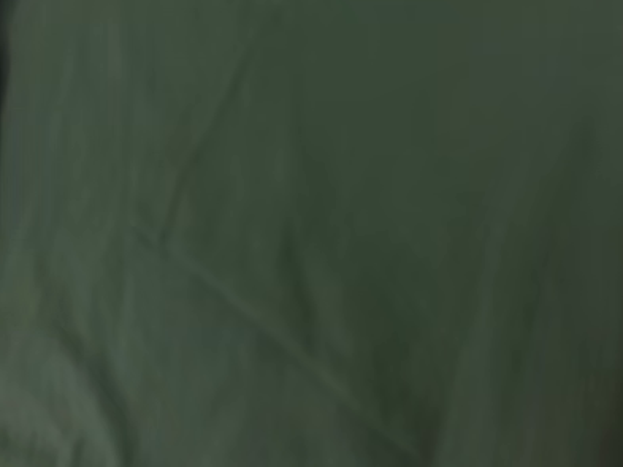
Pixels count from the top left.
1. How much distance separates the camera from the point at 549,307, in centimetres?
21.0
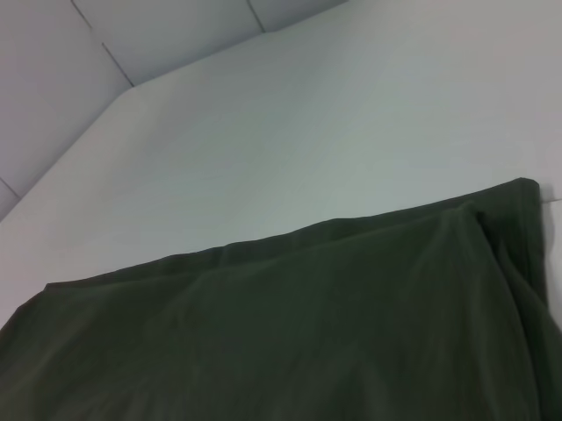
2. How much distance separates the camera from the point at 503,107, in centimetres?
45.3
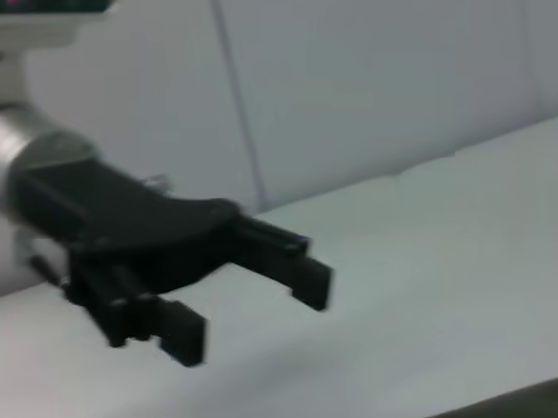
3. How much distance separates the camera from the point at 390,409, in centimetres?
45.2
